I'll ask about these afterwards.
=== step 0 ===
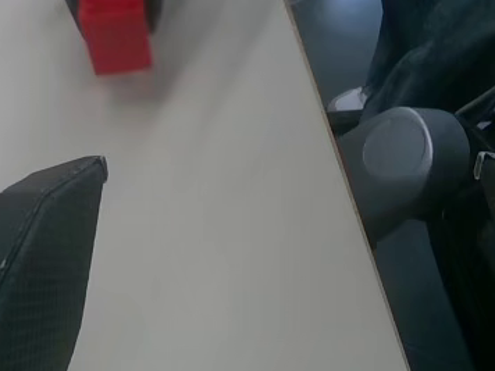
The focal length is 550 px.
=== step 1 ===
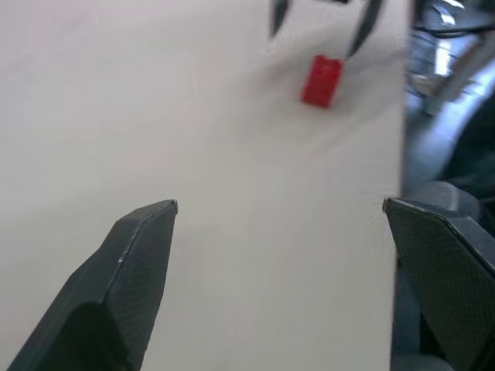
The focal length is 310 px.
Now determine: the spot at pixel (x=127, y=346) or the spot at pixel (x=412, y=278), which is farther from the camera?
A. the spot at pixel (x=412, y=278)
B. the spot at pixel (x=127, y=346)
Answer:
A
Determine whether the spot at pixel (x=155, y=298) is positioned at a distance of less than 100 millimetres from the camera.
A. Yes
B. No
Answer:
A
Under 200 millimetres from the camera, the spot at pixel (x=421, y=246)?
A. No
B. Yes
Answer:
B
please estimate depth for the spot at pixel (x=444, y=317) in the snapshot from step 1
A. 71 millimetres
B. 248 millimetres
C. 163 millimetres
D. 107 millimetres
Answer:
A
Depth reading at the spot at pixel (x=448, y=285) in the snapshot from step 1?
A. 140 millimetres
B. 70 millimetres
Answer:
B
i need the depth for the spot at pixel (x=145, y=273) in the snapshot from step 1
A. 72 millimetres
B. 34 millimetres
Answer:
A
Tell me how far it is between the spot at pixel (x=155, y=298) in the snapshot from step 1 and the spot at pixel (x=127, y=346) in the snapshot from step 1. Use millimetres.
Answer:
17 millimetres.
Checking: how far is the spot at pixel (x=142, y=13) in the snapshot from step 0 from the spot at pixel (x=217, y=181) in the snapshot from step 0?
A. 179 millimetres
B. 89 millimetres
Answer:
B
